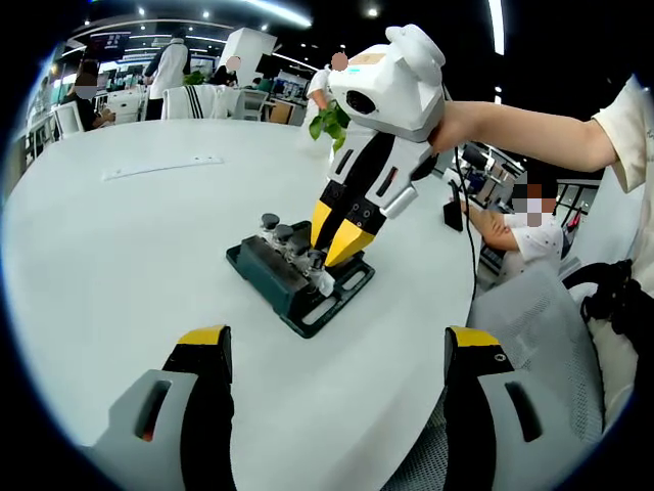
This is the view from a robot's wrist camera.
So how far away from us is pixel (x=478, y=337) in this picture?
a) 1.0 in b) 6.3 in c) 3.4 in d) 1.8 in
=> c
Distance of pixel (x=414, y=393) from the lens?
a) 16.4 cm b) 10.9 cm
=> a
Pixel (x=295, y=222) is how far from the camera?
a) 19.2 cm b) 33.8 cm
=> b
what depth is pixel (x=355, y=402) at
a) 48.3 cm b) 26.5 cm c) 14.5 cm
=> c
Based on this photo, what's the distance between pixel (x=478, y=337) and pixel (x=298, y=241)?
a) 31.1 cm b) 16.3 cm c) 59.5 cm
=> b
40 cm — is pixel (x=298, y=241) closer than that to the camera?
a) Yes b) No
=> a
